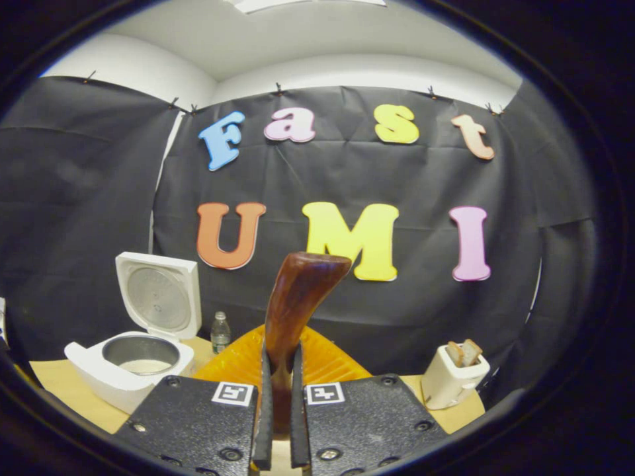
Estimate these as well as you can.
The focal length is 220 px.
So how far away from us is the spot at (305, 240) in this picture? 77 cm
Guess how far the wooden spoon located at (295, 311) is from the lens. 9 cm
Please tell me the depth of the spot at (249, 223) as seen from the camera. 78 cm
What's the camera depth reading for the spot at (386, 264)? 71 cm
